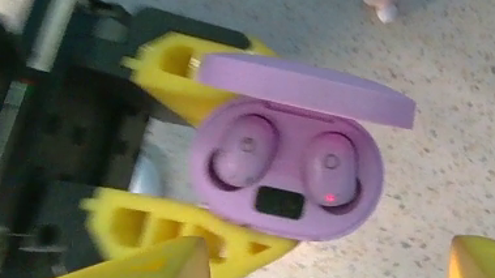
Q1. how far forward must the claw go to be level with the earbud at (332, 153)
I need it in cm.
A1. Roughly 5.5 centimetres.

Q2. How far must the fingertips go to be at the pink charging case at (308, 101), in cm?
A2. Looks like 3.9 centimetres.

